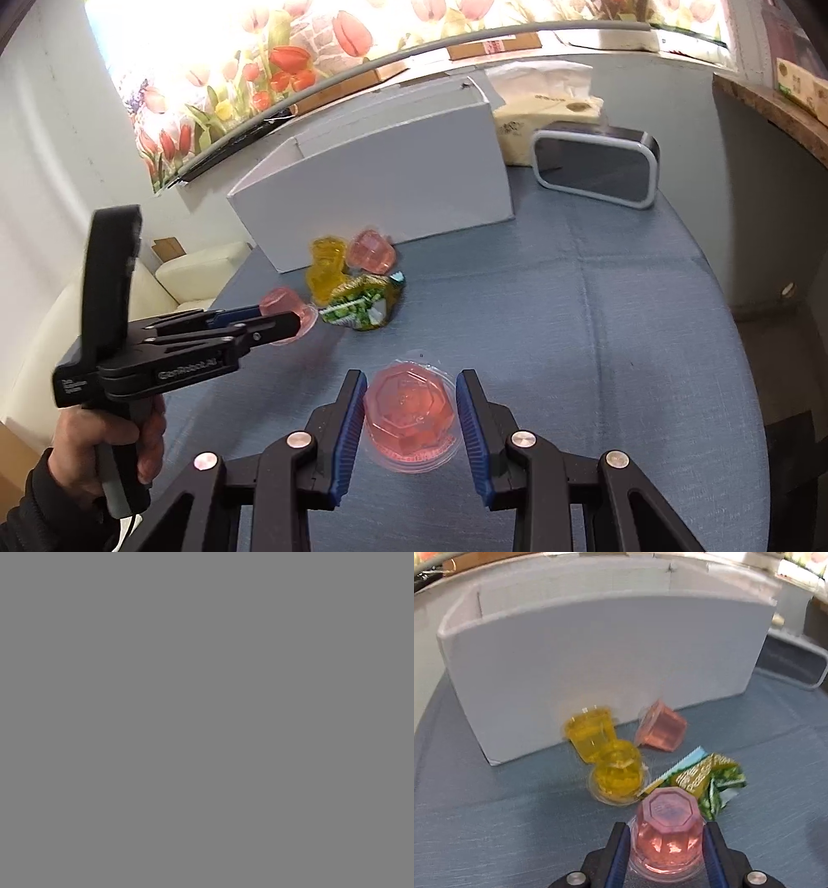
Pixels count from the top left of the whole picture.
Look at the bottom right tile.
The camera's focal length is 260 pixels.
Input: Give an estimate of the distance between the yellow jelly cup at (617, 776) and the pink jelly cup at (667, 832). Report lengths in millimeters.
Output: 80 mm
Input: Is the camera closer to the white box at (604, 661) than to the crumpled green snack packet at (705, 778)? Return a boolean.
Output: false
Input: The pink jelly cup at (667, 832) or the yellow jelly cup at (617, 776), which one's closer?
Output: the pink jelly cup
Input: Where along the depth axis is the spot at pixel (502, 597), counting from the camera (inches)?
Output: 11.3 in
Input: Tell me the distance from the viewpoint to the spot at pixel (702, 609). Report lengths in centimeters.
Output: 18.5 cm
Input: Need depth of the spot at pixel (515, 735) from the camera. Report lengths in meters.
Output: 0.192 m
